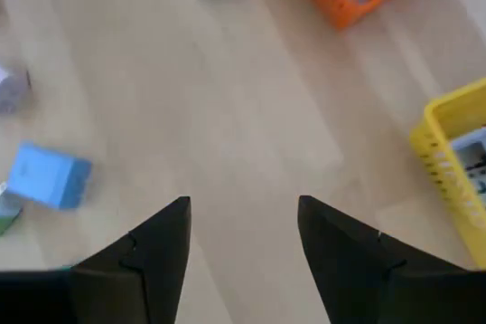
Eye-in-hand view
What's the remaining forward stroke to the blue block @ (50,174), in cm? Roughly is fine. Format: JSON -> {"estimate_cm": 13}
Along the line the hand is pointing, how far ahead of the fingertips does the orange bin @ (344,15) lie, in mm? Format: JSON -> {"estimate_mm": 146}
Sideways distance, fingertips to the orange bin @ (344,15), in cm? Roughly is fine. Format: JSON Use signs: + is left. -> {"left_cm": -8}
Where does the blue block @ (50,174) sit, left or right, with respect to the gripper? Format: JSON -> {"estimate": "left"}
